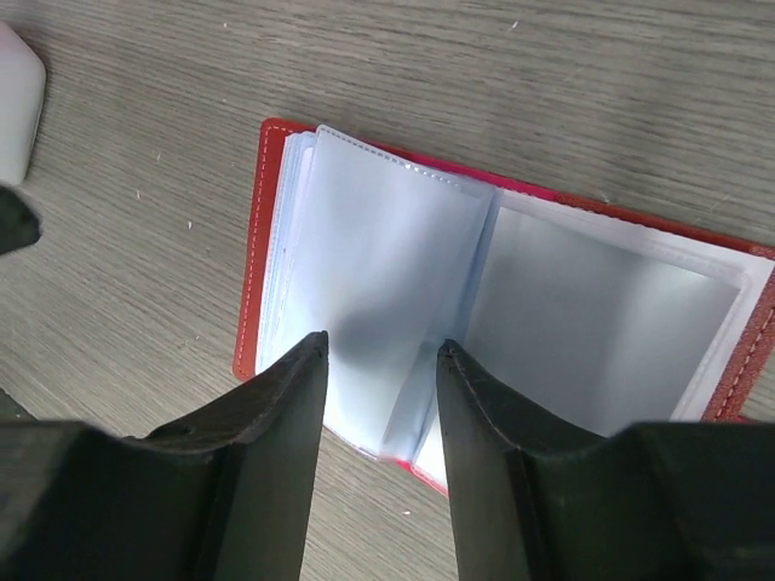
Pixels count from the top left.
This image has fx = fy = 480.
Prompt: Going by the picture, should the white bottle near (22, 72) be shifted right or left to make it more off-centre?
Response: left

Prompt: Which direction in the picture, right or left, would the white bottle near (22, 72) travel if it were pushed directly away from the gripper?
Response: left

